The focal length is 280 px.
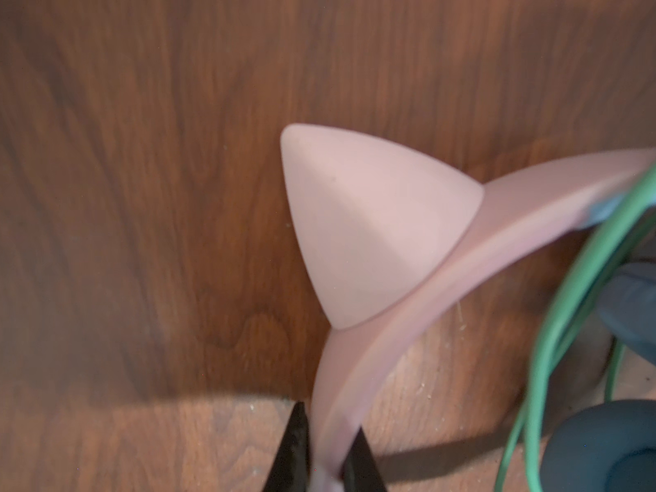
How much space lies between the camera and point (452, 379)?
118 mm

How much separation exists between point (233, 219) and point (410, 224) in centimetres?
4.7

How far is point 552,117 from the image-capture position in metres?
0.09

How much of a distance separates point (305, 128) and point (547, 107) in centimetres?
7.6

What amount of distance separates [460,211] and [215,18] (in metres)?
0.07

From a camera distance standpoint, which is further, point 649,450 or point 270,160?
point 649,450

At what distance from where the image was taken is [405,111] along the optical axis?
0.255 ft

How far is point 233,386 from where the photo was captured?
3.68 inches

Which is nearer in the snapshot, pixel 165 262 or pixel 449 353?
pixel 165 262

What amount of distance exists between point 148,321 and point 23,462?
0.207 ft

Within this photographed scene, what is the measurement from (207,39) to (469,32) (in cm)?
6.6

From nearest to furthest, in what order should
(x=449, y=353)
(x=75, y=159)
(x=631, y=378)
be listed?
(x=75, y=159), (x=449, y=353), (x=631, y=378)

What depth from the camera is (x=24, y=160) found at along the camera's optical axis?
0.202 ft

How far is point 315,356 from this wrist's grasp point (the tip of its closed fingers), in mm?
18

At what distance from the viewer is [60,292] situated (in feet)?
0.23

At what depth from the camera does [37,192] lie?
6.4cm

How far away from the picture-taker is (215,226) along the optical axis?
7.5 centimetres

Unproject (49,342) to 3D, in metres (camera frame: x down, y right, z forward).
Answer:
(0.025, -0.078, 0.075)

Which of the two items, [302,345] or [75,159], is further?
[302,345]

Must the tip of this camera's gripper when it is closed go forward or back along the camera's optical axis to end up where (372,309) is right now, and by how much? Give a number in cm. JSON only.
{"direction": "back", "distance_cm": 2.2}

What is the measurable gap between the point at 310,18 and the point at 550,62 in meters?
0.07

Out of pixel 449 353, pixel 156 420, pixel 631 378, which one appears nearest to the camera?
pixel 156 420

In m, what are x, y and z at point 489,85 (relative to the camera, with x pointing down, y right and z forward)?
(-0.043, 0.046, 0.081)

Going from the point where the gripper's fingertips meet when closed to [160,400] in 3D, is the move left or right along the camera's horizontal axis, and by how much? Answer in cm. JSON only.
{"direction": "left", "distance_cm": 5.3}

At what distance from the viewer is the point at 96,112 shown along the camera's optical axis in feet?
0.20

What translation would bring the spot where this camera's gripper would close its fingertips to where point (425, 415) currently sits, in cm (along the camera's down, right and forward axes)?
(1.7, 4.6, 3.0)

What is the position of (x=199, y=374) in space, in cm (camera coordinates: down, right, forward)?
(4.0, -4.2, 8.9)
